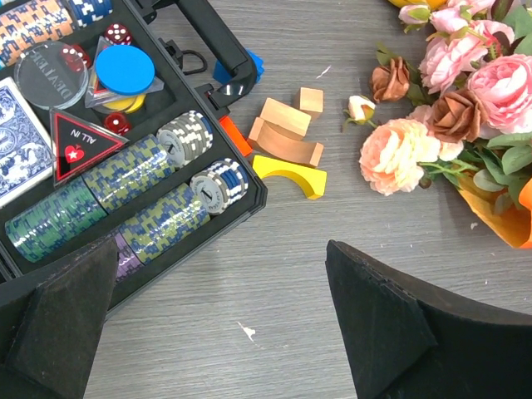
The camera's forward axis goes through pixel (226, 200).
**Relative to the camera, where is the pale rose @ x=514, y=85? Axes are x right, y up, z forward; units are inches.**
[9.8, 3.9, 12.1]

